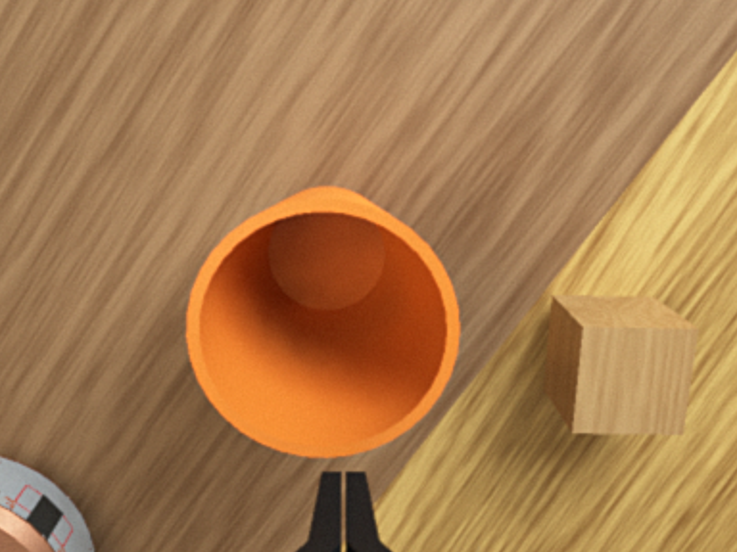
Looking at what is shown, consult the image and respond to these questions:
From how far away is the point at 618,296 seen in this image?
11.06 inches

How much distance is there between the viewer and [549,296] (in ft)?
0.918

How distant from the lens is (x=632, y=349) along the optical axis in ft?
0.812

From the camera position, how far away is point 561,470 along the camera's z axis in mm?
298

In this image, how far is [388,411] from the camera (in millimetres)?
201

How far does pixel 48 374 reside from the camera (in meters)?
0.279

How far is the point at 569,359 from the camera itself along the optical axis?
25.9cm
